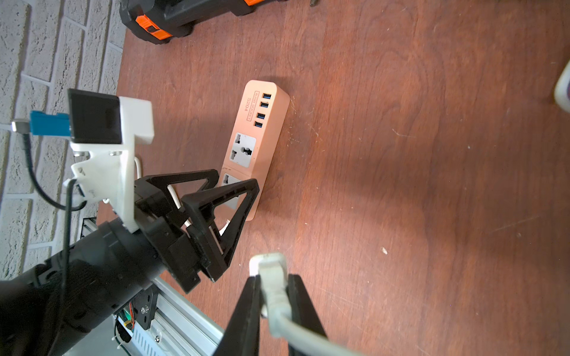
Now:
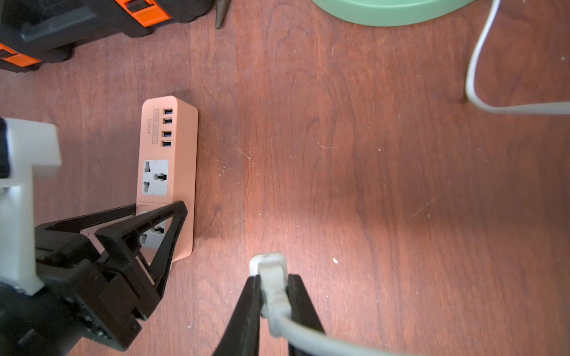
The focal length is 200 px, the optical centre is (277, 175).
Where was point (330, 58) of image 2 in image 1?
[430, 37]
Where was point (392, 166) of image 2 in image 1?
[480, 168]
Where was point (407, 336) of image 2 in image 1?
[451, 353]
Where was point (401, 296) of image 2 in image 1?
[455, 310]
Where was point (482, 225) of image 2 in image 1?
out of view
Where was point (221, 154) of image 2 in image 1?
[293, 127]
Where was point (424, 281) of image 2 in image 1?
[492, 305]
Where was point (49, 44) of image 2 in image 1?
[179, 21]
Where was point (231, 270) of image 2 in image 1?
[281, 230]
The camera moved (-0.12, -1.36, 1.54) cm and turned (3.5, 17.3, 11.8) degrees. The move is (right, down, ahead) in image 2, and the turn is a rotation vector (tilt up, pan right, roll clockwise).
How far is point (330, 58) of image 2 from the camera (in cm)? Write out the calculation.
In image 1: (430, 37)
Lens distortion: small, but non-square pixels can throw off triangulation
Depth by eye ≈ 19.7 cm
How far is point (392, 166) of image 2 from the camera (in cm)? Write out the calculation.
In image 1: (480, 168)
Lens distortion: small
Corrected for the turn = (480, 168) rotated by (-3.5, -17.3, -11.8) degrees = (380, 153)
Disparity in y = 153 − 166 = -13 px
Pixels from centre = 153 − 175 = -22 px
Depth = (focal length × move down − pixels from centre × move ahead) / disparity = (200 × (-1.36) − (-22) × 1.54) / (-13) = (-272 − (-33.88)) / (-13) = -238.12 / (-13) = 18.3 cm
